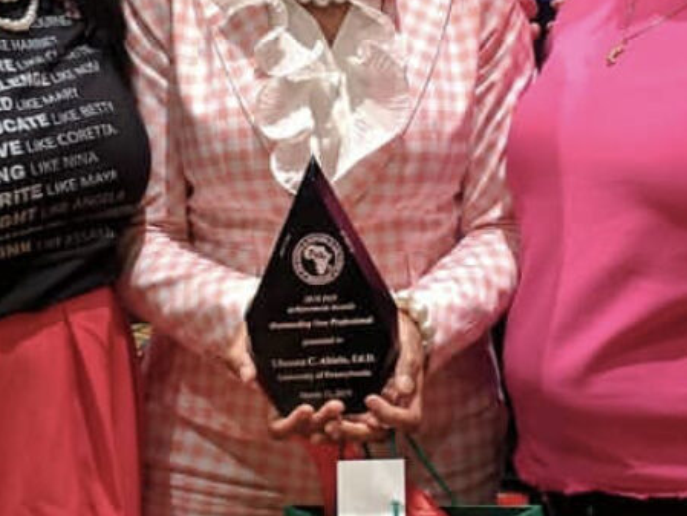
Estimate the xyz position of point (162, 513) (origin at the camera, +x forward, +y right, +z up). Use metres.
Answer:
(1.87, -0.20, -0.29)

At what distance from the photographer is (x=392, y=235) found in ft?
5.90

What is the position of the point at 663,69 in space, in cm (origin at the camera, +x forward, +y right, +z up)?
(159, 33, 19)

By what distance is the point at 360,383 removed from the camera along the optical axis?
5.22 feet

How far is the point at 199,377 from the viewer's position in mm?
1837

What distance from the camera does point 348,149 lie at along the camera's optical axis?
5.75 ft

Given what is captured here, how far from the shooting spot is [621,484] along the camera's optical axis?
1617 millimetres

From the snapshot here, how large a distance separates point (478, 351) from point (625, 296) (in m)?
0.31

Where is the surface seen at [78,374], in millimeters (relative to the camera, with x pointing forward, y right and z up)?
(1781, -286, -125)

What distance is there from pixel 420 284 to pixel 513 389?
16 cm

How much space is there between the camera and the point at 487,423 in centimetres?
186

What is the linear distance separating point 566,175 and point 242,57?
406mm

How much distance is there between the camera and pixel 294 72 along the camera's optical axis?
176cm

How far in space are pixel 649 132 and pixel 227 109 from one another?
1.60 feet

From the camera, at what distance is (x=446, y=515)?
1623mm

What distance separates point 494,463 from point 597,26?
54 centimetres

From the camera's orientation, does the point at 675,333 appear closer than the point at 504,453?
Yes

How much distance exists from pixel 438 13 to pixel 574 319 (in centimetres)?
42

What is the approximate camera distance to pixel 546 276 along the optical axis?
5.45ft
